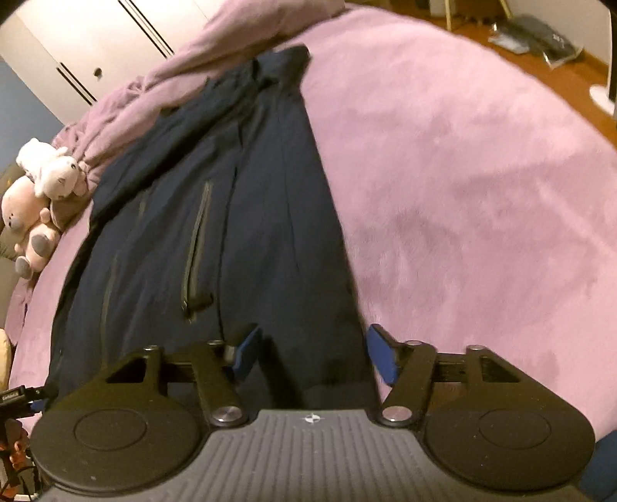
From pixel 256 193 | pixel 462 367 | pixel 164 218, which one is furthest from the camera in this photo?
pixel 164 218

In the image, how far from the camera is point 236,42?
0.573m

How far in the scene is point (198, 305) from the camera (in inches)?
8.26

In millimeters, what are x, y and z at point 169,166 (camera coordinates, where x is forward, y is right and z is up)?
(399, -228, 151)

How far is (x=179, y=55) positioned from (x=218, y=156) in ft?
1.993

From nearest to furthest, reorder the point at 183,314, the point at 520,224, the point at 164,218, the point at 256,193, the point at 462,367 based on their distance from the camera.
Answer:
the point at 462,367 < the point at 520,224 < the point at 183,314 < the point at 256,193 < the point at 164,218

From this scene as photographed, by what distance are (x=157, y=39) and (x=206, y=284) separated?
94.69 inches

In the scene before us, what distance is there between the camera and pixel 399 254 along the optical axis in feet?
0.527

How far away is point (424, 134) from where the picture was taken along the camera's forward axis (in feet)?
0.638

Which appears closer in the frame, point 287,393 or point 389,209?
point 287,393

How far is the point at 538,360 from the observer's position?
103 millimetres

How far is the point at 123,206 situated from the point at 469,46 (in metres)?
0.608

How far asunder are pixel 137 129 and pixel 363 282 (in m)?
0.885

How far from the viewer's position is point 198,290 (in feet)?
0.711

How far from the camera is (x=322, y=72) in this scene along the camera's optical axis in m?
0.357

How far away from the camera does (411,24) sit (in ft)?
1.183

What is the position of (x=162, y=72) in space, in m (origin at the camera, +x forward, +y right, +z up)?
(0.630, -0.449, 0.562)

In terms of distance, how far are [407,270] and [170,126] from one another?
511 millimetres

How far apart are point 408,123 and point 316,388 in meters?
0.207

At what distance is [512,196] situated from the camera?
0.140 meters

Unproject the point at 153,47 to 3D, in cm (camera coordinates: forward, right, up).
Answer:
(150.3, -124.5, 166.7)

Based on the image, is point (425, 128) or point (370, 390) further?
point (425, 128)

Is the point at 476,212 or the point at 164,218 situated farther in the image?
the point at 164,218
